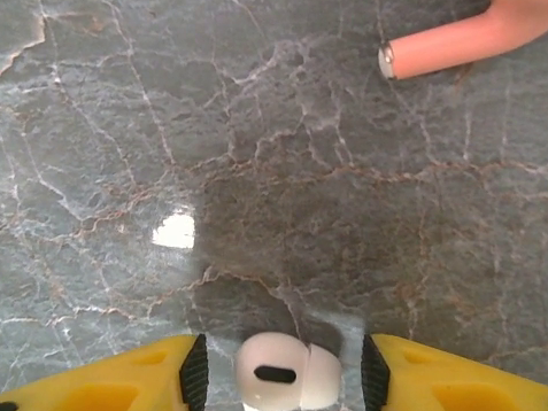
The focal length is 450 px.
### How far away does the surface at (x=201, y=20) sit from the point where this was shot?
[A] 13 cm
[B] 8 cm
B

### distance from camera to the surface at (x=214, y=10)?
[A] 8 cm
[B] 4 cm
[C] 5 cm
A

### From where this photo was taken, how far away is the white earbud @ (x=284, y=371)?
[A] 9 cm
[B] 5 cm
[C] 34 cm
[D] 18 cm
A

